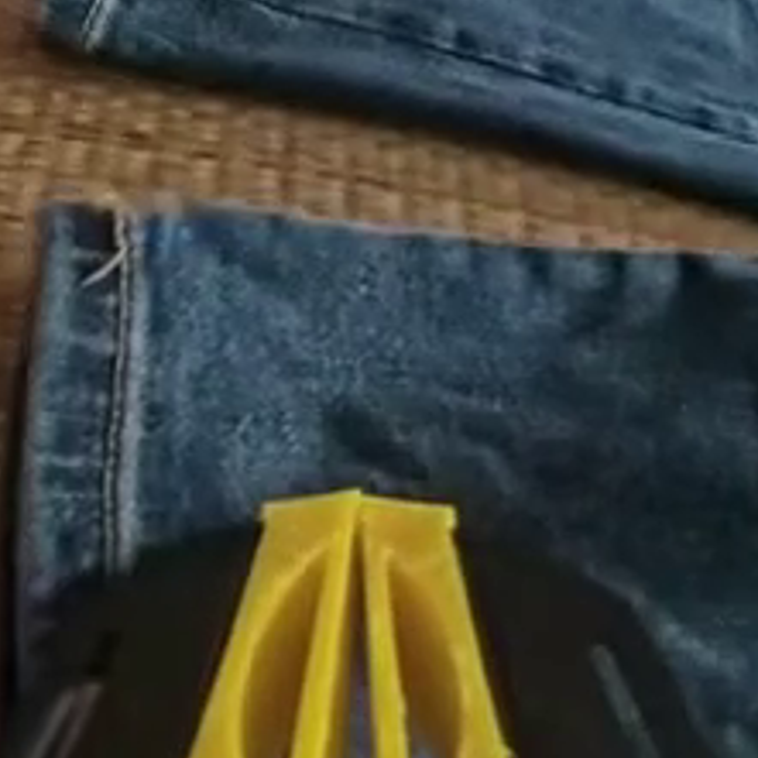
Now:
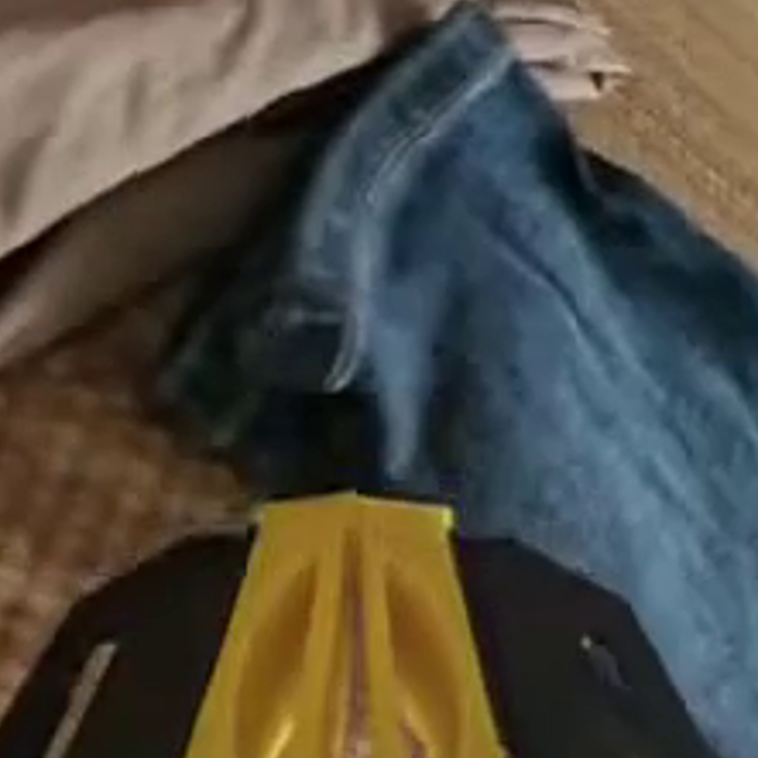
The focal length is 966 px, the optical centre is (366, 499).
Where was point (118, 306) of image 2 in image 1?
out of view
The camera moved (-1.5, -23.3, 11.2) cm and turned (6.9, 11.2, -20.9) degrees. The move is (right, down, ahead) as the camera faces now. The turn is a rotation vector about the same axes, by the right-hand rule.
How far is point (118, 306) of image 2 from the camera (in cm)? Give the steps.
Match in image 1: out of view, so can't triangulate
Depth ≈ 22.2 cm
